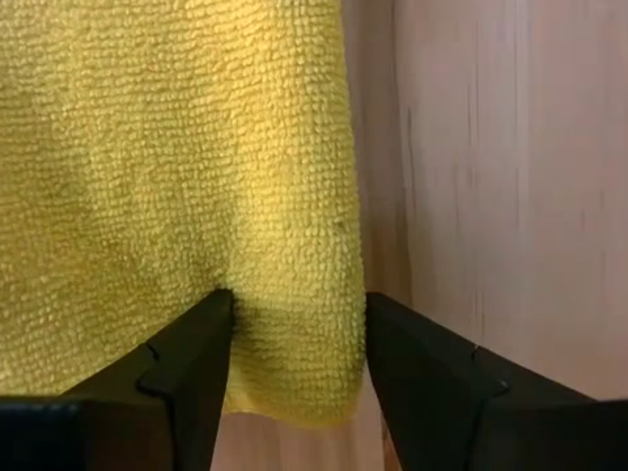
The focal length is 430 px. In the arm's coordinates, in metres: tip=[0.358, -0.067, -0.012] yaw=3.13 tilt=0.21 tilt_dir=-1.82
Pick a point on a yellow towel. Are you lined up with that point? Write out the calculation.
Yellow towel: at (111, 135)
Spot straight below the gripper: (304, 313)
Gap right in the image ≈ -0.046 m
Gap up in the image ≈ 0.044 m
Image right, in the arm's axes = (cos(yaw), sin(yaw)) = (cos(3.13), sin(3.13)) = (-1.000, 0.012)
Image up, in the arm's axes = (-sin(yaw), cos(yaw)) = (-0.012, -1.000)
Move = gap right · image right + gap up · image up = -0.046 · (-1.000, 0.012) + 0.044 · (-0.012, -1.000) = (0.045, -0.045) m
Goal = tip + move = (0.358, -0.067) + (0.045, -0.045) = (0.403, -0.112) m
Distance to move = √(0.045² + (-0.045)²) = 0.064 m
Lined up (within 0.02 m)? 0.064 ≥ 0.02, so no
